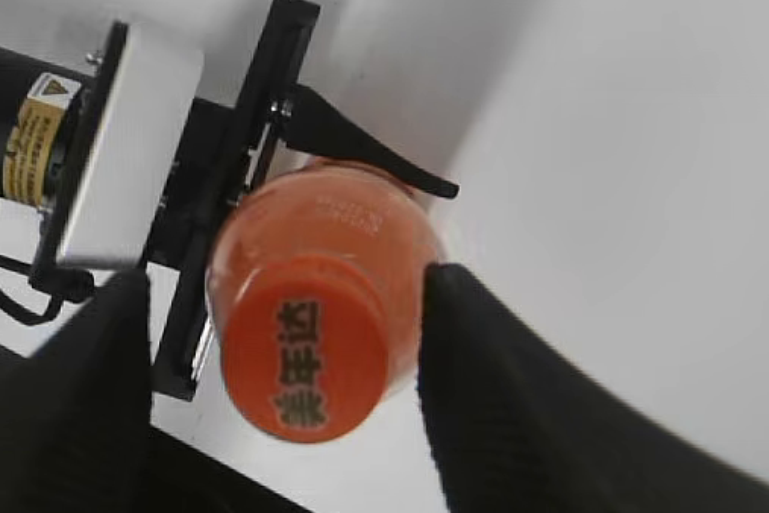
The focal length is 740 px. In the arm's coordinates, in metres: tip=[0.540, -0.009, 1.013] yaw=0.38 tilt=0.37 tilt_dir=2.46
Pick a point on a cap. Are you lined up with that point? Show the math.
Cap: pixel (302, 352)
Where the gripper would land: (287, 324)
Gap right in the image ≈ 0.003 m
Gap up in the image ≈ -0.004 m
Image right, in the arm's axes = (cos(yaw), sin(yaw)) = (cos(0.38), sin(0.38)) = (0.929, 0.371)
Image up, in the arm's axes = (-sin(yaw), cos(yaw)) = (-0.371, 0.929)
Move = gap right × image right + gap up × image up = 0.003 × (0.929, 0.371) + (-0.004) × (-0.371, 0.929) = (0.004, -0.003) m
New position = tip + move = (0.540, -0.009) + (0.004, -0.003) = (0.544, -0.012) m
Length of the move = √(0.004² + (-0.003)²) = 0.005 m
Lined up (within 0.02 m)? 0.005 < 0.02, so yes
